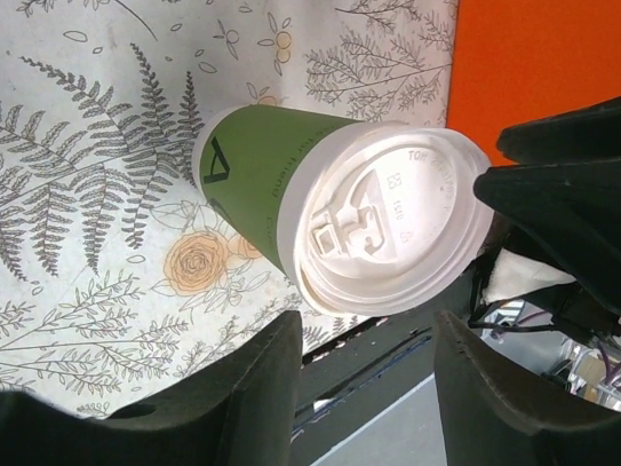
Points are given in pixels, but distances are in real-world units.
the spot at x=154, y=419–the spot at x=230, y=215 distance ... 7.1 inches
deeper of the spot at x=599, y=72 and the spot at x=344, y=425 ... the spot at x=344, y=425
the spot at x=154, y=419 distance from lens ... 2.7 inches
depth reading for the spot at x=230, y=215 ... 9.6 inches
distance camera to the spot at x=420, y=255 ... 9.0 inches
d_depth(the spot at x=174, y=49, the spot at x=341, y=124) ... 1.7 inches
